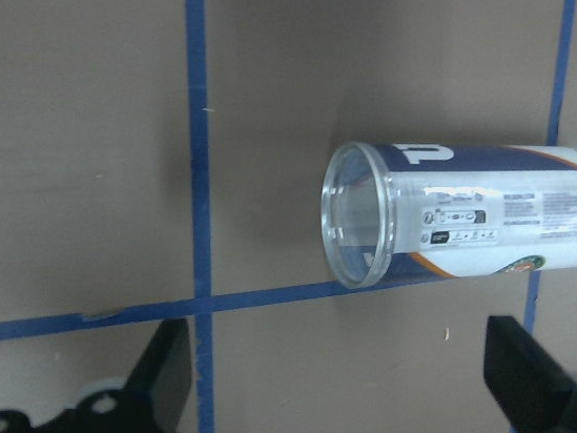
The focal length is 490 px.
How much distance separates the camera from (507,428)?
0.383 meters

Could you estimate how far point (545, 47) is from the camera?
12.57 inches

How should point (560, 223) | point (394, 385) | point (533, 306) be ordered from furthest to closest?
1. point (533, 306)
2. point (394, 385)
3. point (560, 223)

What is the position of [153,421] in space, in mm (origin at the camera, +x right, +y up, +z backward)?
(-30, -46, -111)

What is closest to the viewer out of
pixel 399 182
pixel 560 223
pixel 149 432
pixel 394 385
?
pixel 149 432

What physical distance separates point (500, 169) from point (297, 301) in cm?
14.0

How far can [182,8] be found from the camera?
252 mm

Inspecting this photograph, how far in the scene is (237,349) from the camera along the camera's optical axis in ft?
0.984

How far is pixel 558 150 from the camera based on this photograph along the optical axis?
281 mm

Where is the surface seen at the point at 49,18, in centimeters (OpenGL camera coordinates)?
(-11.4, 9.4, -23.6)

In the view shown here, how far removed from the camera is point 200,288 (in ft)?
0.935

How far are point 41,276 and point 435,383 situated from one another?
0.875 feet

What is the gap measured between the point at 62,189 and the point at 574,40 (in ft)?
1.092

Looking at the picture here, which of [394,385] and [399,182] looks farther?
[394,385]

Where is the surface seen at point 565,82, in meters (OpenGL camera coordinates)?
(0.189, 0.092, -0.330)

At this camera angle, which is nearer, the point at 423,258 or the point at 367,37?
the point at 423,258

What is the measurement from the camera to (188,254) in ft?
0.914

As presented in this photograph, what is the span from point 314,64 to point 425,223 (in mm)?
112

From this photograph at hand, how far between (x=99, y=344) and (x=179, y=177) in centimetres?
10.3

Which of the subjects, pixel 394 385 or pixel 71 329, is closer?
pixel 71 329

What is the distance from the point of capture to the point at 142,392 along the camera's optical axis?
0.110m

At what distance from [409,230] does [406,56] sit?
0.400 ft

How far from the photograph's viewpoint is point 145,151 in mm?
260
